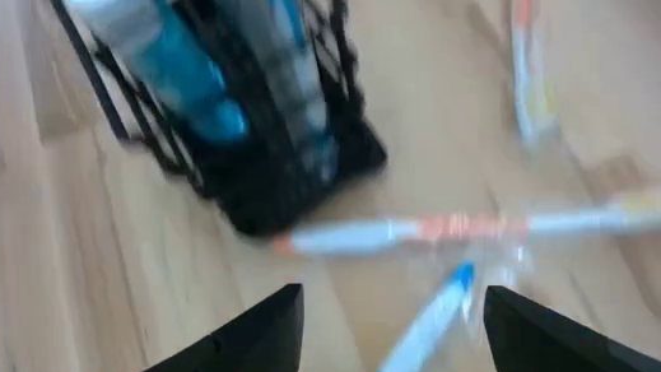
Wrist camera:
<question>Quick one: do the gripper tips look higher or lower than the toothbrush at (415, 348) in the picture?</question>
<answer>Higher</answer>
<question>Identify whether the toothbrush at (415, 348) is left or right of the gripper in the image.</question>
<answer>Right</answer>
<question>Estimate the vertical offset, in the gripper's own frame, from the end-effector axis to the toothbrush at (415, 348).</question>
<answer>Down 5.2 centimeters</answer>
